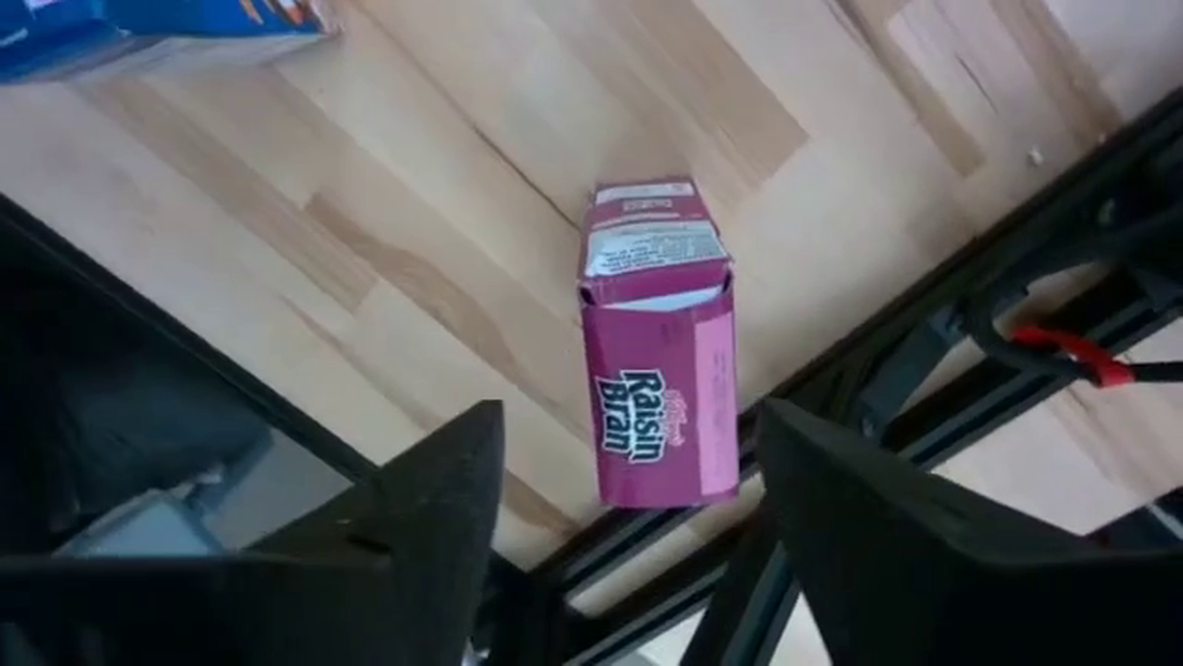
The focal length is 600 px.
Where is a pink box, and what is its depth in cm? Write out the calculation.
Position in the image: (658, 341)
Endpoints: (585, 346), (734, 340)
Size in pixels = √((734 − 585)² + (346 − 340)²) = 149 px
Physical size ≈ 3.8 cm
Distance from the camera = focal length × physical size ÷ size in pixels = 600 × 3.8 ÷ 149 = 15.3 cm
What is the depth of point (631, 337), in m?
0.15
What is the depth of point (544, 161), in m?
0.26
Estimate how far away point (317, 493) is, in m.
0.35
